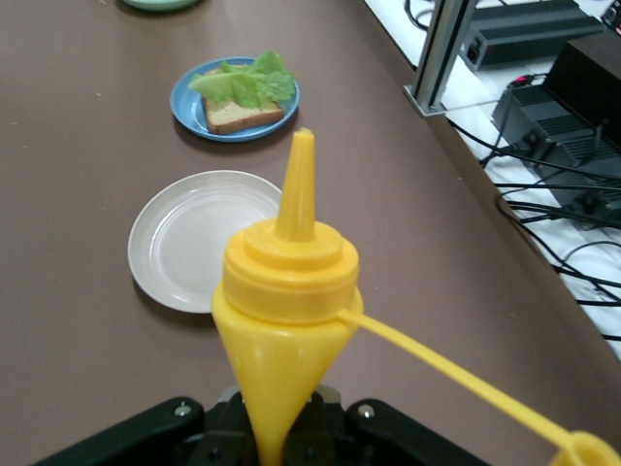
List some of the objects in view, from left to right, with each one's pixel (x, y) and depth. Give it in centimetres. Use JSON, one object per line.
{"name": "white plate", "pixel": [178, 242], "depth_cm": 45.6}
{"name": "blue plate", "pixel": [186, 105], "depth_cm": 57.5}
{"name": "bread slice", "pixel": [224, 117], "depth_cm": 55.5}
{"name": "green lettuce leaf", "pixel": [261, 82], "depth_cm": 56.5}
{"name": "metal post", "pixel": [450, 20], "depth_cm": 48.6}
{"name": "black power supply", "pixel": [505, 35], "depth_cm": 64.4}

